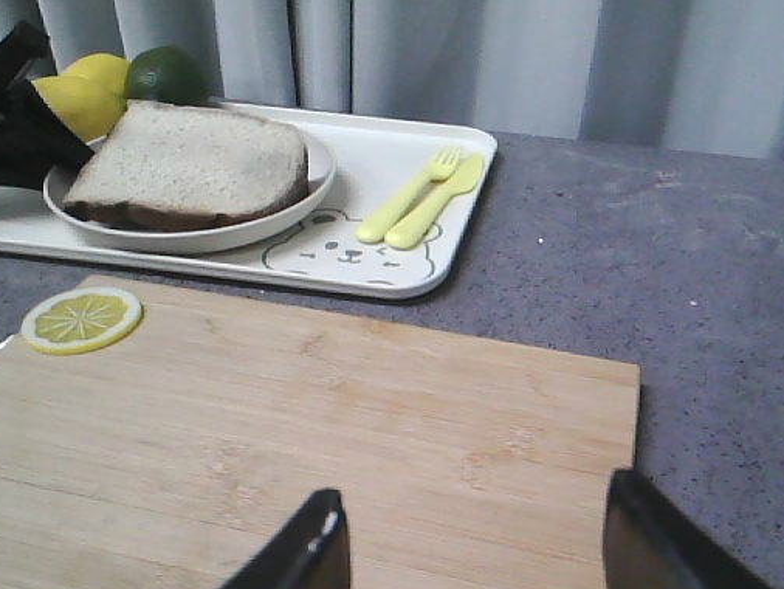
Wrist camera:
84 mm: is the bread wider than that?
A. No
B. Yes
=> B.
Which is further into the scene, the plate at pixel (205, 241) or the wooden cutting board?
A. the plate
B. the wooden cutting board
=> A.
